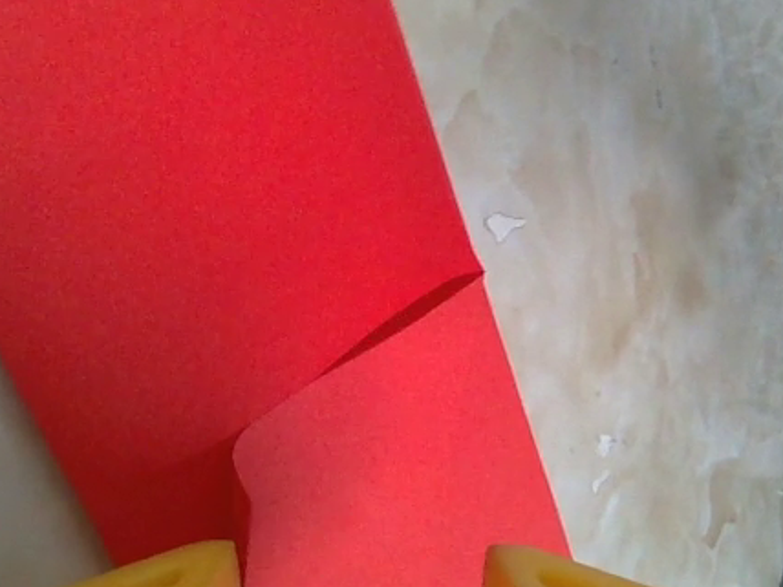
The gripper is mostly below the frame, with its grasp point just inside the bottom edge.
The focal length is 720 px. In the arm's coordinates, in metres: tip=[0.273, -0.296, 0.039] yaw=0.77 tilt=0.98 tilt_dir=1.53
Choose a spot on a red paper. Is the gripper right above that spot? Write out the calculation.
Red paper: at (138, 90)
Spot straight below the gripper: (253, 557)
Gap right in the image ≈ -0.024 m
Gap up in the image ≈ 0.065 m
Image right, in the arm's axes = (cos(yaw), sin(yaw)) = (cos(0.77), sin(0.77)) = (0.718, 0.696)
Image up, in the arm's axes = (-sin(yaw), cos(yaw)) = (-0.696, 0.718)
Move = gap right × image right + gap up × image up = -0.024 × (0.718, 0.696) + 0.065 × (-0.696, 0.718) = (-0.062, 0.030) m
New position = tip + move = (0.273, -0.296) + (-0.062, 0.030) = (0.211, -0.266) m
Length of the move = √((-0.062)² + 0.030²) = 0.069 m
Lined up (within 0.02 m)? 0.069 ≥ 0.02, so no
